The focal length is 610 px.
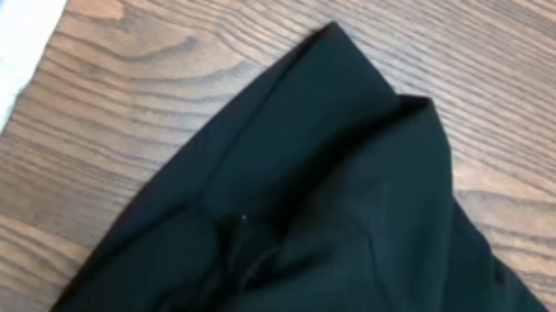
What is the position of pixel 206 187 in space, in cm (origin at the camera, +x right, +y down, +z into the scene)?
(-3.8, 1.7, 31.3)

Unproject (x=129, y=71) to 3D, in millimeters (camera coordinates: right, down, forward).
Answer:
(-77, -43, 309)

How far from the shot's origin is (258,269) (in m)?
0.315

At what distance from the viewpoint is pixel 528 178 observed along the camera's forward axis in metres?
0.352

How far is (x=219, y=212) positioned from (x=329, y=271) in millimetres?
66

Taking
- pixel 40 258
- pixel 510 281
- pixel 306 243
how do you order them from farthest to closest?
pixel 510 281 > pixel 306 243 > pixel 40 258

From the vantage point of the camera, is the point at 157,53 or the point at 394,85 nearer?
the point at 157,53

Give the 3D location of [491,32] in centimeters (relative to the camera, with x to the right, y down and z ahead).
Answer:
(11.6, -6.7, 35.1)

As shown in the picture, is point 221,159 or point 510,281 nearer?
point 221,159

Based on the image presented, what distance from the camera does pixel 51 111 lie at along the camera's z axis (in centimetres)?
29.9

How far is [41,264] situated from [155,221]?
62 millimetres

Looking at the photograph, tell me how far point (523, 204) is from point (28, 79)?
273 mm

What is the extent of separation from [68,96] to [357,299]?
18.4 centimetres

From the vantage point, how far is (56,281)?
0.971 feet

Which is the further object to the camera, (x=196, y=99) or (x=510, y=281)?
(x=510, y=281)

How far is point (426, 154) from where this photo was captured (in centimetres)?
33.0

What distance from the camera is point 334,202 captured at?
32.0cm

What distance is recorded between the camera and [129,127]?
0.307m

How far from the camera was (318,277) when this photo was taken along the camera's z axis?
12.64 inches

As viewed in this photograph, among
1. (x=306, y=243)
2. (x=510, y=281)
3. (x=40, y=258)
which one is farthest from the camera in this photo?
(x=510, y=281)

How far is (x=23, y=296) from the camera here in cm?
29.2

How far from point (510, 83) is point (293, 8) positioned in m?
0.128

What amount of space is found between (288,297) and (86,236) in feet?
0.359
